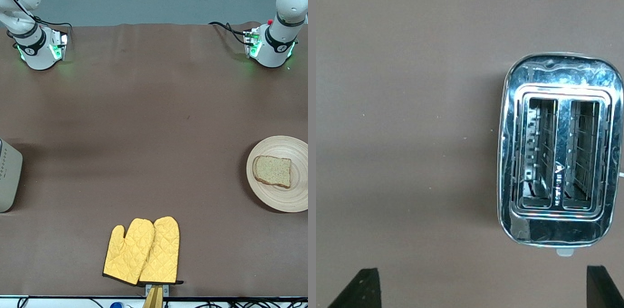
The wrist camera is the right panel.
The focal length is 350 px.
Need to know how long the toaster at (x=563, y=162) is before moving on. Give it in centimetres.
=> around 24.9 centimeters
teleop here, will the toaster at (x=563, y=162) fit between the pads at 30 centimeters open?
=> yes
